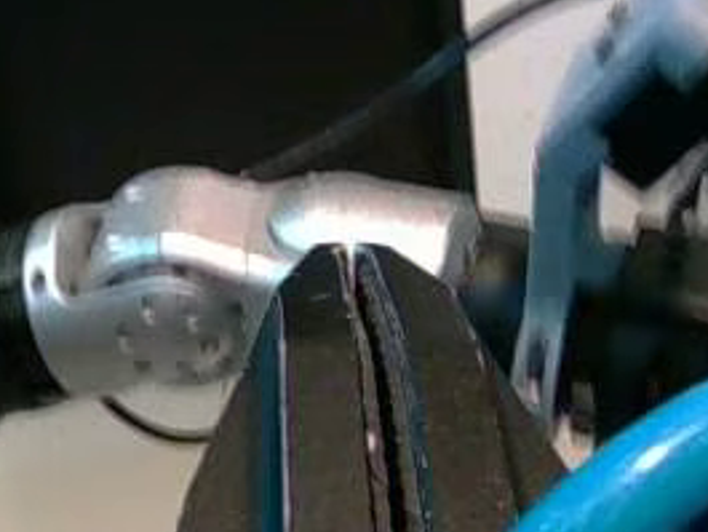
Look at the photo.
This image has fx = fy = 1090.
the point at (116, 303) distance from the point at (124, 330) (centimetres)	0.9
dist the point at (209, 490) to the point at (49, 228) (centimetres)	30.2
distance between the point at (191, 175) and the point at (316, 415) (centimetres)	29.6
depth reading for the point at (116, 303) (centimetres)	35.1
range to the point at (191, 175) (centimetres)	36.9
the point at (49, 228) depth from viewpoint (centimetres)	36.5
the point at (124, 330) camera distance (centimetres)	35.4
